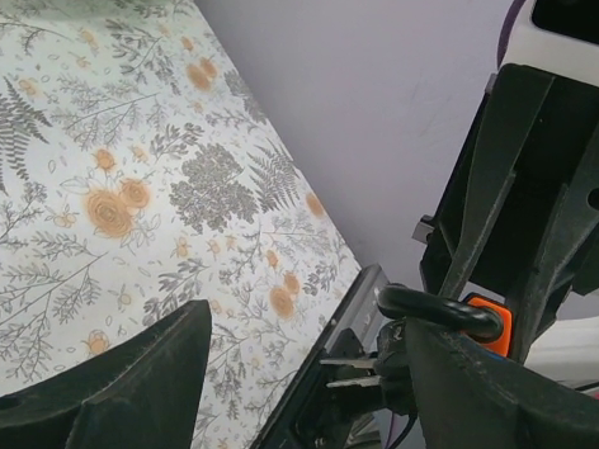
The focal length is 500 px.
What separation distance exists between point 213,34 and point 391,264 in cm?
43.6

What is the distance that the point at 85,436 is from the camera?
2.70 inches

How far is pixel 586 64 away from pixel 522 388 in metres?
0.177

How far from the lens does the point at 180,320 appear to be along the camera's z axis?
12.4cm

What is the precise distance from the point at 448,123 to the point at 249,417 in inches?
18.81

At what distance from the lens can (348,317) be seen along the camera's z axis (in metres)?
0.665

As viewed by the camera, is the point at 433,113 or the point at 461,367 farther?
the point at 433,113

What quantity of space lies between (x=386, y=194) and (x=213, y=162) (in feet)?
0.957

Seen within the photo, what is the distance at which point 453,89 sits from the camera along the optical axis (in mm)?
680

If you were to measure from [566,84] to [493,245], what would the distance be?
7.4cm

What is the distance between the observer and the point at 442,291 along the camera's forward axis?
0.595 feet

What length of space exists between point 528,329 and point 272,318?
391 millimetres

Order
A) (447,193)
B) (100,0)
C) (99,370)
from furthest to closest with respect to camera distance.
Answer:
(100,0) → (447,193) → (99,370)

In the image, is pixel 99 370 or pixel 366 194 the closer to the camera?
pixel 99 370

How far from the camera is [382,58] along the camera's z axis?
69.8 centimetres

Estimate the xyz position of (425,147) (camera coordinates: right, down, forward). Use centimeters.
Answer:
(18.1, -10.9, 71.7)

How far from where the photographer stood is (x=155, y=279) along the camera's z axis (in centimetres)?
43.2

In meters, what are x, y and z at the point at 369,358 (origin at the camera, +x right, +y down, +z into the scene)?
(0.076, 0.145, 0.530)

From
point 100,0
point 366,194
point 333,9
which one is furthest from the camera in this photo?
point 366,194

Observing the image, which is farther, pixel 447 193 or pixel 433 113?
pixel 433 113

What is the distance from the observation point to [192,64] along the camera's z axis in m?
0.647

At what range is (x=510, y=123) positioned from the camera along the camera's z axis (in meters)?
0.203

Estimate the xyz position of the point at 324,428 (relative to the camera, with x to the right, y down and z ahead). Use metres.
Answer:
(0.026, 0.213, 0.508)
